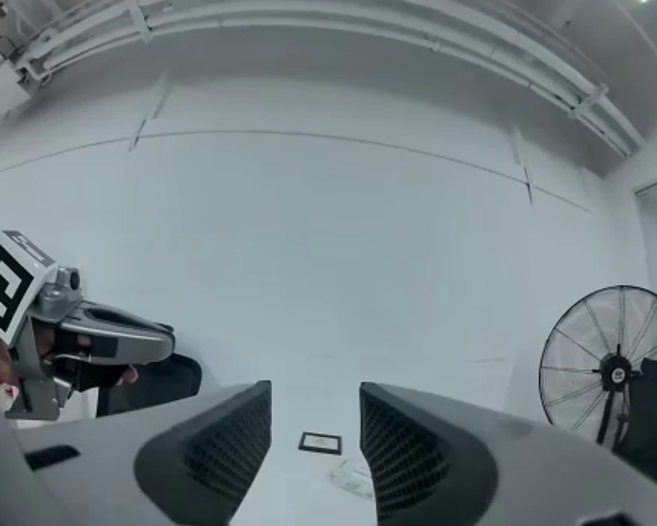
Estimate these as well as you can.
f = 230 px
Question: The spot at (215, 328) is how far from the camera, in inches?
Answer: roughly 36.4 in

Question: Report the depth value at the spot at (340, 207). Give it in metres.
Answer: roughly 1.076 m

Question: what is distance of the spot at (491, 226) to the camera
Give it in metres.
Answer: roughly 1.131 m

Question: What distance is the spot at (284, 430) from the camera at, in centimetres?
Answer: roughly 78.8 cm

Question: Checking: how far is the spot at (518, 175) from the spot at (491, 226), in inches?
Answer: roughly 19.4 in

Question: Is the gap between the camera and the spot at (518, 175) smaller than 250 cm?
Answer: yes

